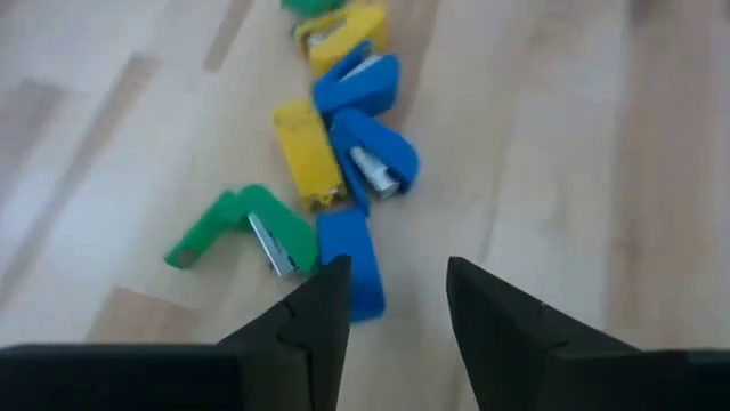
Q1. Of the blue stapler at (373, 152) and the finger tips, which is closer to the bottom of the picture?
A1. The finger tips

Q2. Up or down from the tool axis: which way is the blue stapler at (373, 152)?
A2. up

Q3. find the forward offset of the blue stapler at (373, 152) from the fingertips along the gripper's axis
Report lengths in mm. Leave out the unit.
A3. 40

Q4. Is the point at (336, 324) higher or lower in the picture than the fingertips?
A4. Lower

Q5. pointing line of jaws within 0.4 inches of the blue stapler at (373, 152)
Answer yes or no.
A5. No

